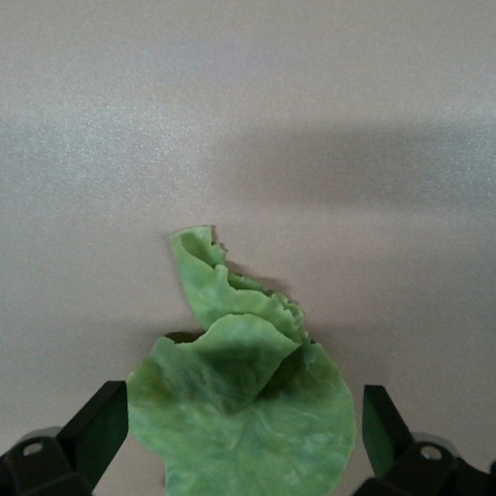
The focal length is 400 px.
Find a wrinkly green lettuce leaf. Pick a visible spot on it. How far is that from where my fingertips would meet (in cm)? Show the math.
Where the fingertips would meet: pixel (245, 403), depth ~ 16.4 cm
Wrinkly green lettuce leaf: pixel (243, 407), depth ~ 17.2 cm
Forward = object depth - fingertip depth = 17.2 - 16.4 = 0.8 cm
Right of the fingertips ~ -0.2 cm
Down from the fingertips ~ 0.5 cm
Total distance = sqrt(forward**2 + right**2 + down**2) = sqrt(0.8**2 + (-0.2)**2 + 0.5**2) = 1.0 cm
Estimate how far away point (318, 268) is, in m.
0.171
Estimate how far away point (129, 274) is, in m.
0.173
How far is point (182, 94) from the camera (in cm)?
15.6
